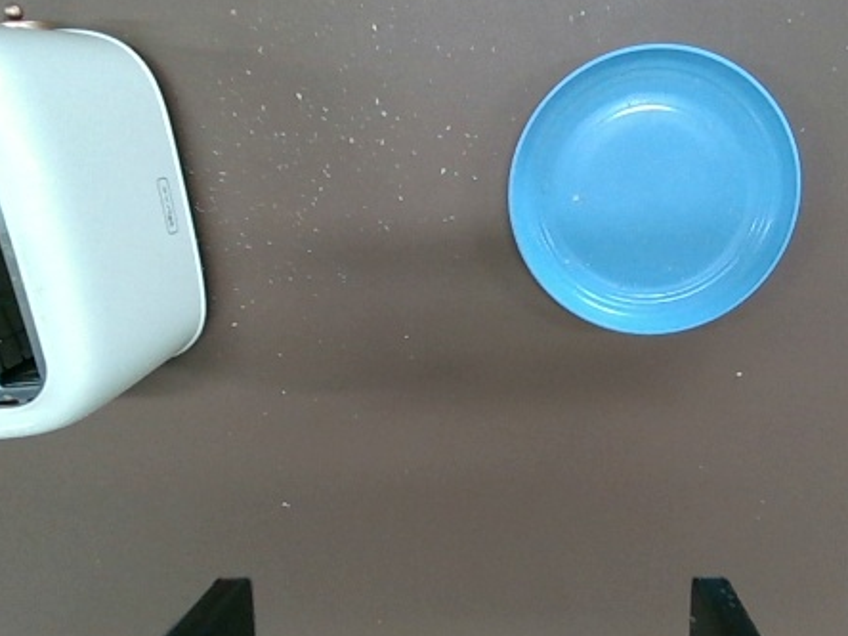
Question: Would the white toaster get closer to the centre if the camera's view shifted right?
Answer: no

Question: If only the left half of the picture were kept, would the blue plate at (x=654, y=188) be cropped out?
Answer: yes

